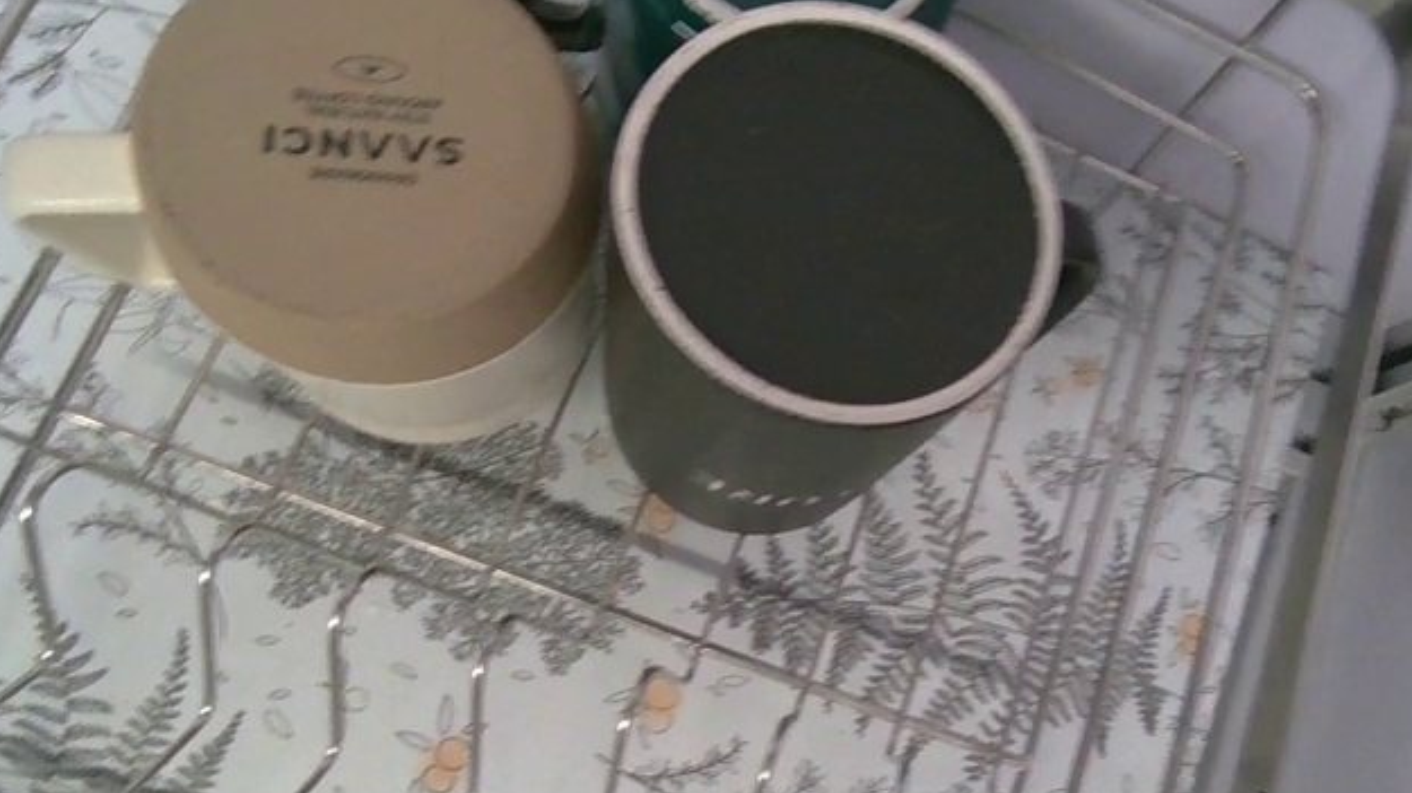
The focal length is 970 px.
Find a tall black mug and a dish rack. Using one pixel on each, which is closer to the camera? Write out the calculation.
Tall black mug: at (855, 254), depth ~ 17.2 cm
Dish rack: at (753, 789), depth ~ 29.0 cm
Compare the depths: 17.2 < 29.0
Answer: tall black mug
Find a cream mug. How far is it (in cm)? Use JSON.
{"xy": [342, 184], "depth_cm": 18.7}
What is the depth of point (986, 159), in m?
0.180
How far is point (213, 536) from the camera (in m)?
0.273
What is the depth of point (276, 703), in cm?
26.9
